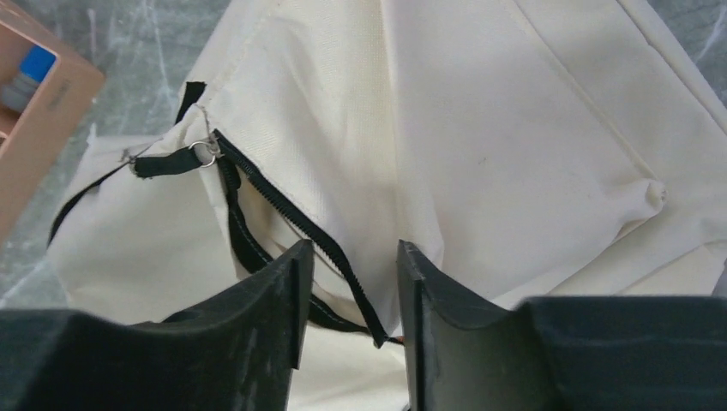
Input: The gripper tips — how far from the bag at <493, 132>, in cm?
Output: 11.0
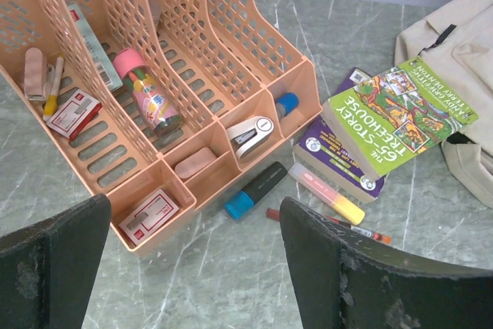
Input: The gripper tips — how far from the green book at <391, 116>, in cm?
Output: 40.1
